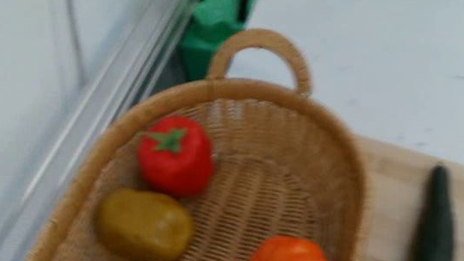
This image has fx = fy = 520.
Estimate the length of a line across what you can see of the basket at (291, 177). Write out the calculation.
Physical size ≈ 27.4 cm
Edge pixels: (44, 229), (369, 187)
Apparent size = √((369 - 44)² + (229 - 187)²) = 328 px
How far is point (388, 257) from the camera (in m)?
0.485
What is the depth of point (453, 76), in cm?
63.3
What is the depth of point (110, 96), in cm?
68.6
